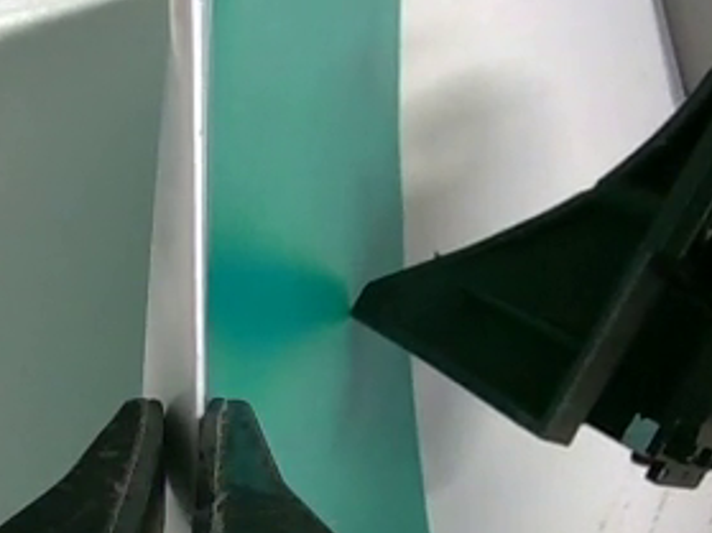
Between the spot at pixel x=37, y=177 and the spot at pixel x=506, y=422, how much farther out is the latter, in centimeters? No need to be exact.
by 13 centimetres
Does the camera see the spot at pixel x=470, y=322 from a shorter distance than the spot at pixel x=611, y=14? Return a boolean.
true
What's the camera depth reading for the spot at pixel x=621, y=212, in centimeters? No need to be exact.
The camera is 26 centimetres from the spot at pixel x=621, y=212.
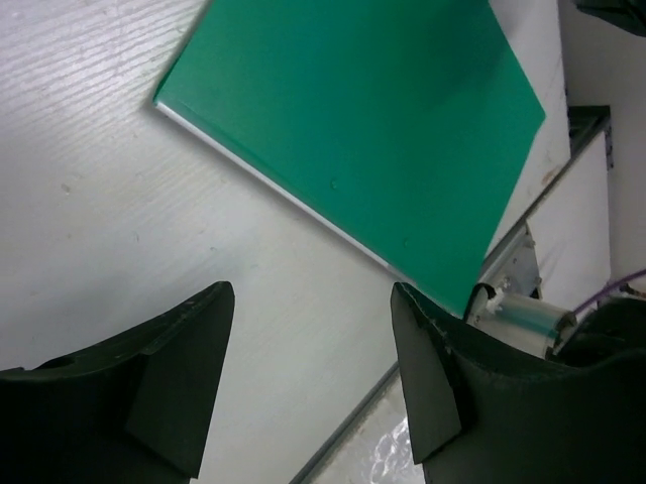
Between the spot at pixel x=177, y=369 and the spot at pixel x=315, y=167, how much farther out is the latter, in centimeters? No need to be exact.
by 15 centimetres
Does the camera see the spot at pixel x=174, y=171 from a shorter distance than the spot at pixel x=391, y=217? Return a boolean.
true
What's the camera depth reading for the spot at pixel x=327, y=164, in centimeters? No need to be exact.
The camera is 26 centimetres from the spot at pixel x=327, y=164.
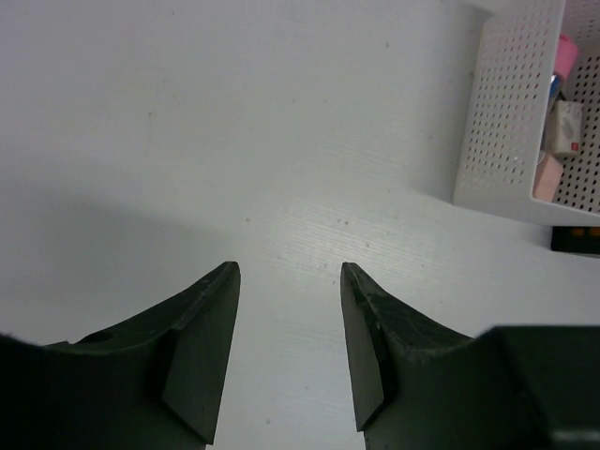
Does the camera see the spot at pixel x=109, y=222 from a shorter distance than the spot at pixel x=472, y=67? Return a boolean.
true
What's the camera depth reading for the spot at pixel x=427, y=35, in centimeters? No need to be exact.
The camera is 37 centimetres from the spot at pixel x=427, y=35.
